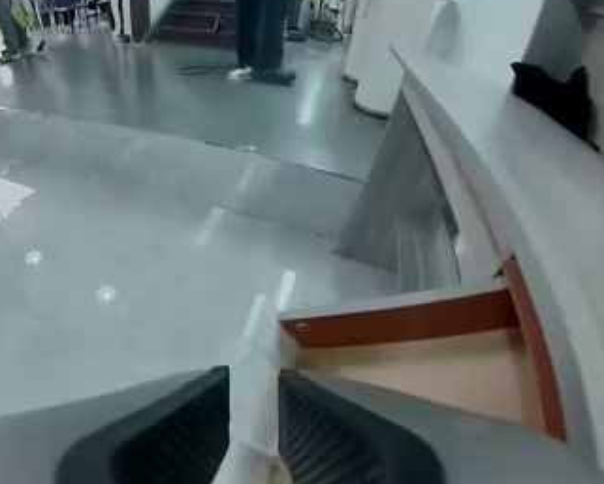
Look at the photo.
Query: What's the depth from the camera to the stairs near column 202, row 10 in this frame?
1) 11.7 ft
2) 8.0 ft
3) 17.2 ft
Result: 2)
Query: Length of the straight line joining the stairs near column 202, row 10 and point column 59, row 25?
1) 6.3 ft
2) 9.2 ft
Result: 2)
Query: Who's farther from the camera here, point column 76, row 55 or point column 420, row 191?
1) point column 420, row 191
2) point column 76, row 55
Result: 2)
